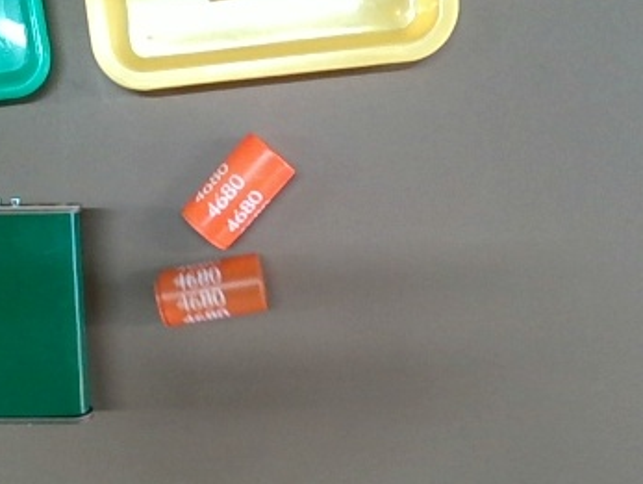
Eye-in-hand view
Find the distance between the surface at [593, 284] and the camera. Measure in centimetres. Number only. 59.8
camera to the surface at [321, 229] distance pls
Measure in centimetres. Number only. 56.9
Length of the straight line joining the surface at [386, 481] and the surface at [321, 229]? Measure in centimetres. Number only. 22.2
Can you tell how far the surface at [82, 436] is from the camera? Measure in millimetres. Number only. 576
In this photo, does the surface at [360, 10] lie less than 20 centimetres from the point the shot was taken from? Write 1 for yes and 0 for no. 0
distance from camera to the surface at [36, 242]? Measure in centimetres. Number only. 48.4
